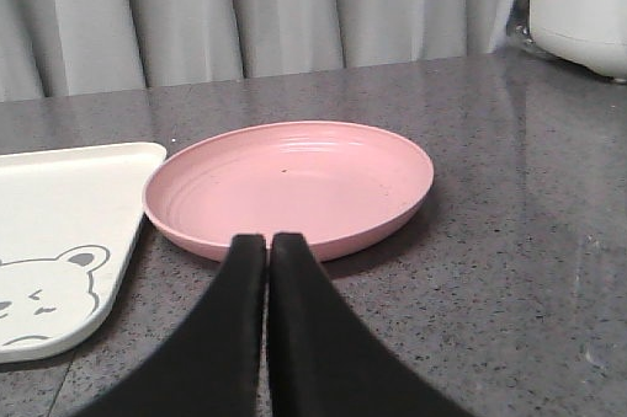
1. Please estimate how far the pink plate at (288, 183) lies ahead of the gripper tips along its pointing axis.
314 millimetres
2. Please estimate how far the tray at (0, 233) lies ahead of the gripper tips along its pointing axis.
281 millimetres
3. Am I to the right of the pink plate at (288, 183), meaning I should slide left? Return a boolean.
false
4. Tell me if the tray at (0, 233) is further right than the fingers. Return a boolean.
false
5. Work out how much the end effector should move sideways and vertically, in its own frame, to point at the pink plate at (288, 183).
right by 18 millimetres, down by 135 millimetres
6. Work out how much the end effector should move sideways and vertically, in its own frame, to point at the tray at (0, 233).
left by 188 millimetres, down by 156 millimetres
